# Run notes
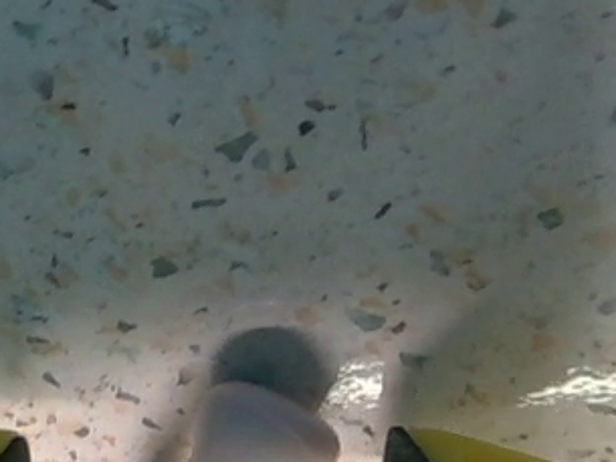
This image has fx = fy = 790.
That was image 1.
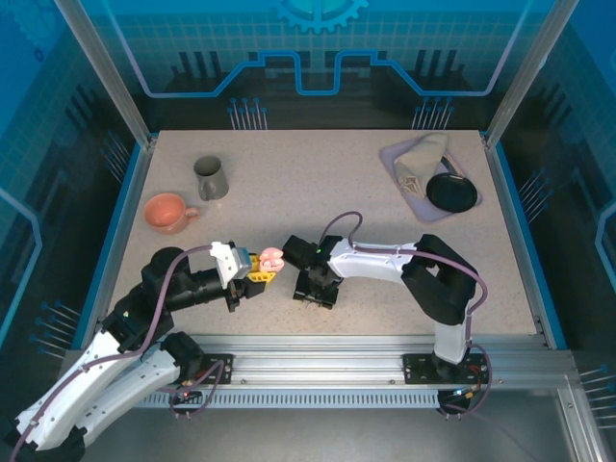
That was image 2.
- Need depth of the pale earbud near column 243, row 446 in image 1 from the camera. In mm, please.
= 88
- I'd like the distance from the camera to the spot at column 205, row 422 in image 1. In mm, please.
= 91
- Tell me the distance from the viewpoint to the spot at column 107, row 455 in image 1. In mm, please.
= 106
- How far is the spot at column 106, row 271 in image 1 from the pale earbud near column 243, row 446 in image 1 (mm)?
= 24
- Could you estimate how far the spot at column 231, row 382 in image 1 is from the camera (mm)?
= 91
